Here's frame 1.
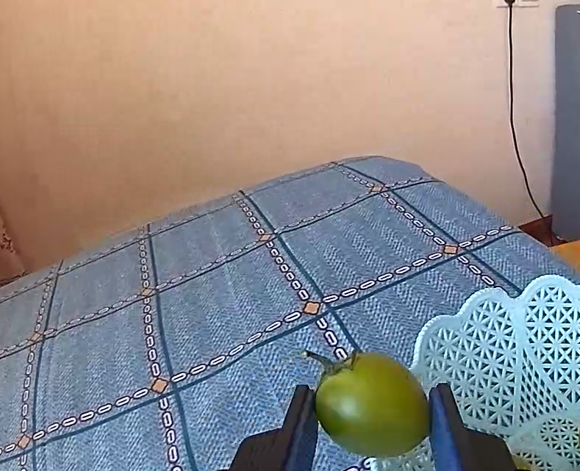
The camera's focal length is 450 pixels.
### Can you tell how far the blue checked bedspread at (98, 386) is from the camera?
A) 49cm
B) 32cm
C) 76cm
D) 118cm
B

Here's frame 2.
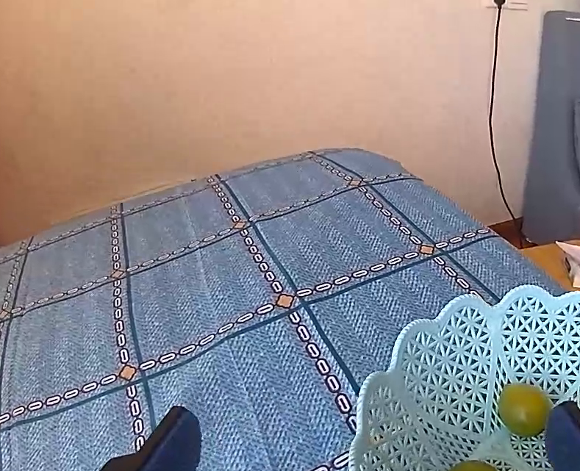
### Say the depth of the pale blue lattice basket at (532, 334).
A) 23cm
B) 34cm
A

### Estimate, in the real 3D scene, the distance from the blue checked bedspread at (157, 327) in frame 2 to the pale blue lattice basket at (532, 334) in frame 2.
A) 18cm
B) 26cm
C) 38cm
B

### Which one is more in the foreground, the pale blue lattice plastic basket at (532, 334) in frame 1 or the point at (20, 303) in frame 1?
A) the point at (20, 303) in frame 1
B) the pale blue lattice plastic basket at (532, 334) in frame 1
B

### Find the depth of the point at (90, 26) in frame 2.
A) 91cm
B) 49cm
A

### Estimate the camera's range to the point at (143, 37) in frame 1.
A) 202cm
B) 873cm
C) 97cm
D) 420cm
C

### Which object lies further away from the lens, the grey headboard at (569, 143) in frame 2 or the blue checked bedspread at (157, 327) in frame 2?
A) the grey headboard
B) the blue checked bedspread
A

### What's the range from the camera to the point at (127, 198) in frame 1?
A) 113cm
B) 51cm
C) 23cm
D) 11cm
A

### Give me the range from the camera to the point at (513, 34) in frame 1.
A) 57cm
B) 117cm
B

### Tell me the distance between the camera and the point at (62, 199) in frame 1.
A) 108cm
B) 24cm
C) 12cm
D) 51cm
A

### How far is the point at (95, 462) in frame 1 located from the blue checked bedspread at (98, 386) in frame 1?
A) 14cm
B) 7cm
B

